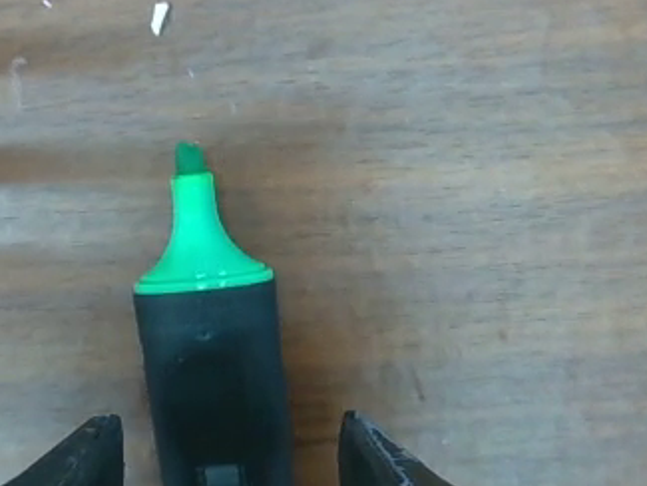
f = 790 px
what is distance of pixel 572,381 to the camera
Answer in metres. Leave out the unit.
0.167

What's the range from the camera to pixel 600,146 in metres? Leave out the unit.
0.165

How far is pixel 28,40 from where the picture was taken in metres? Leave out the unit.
0.156

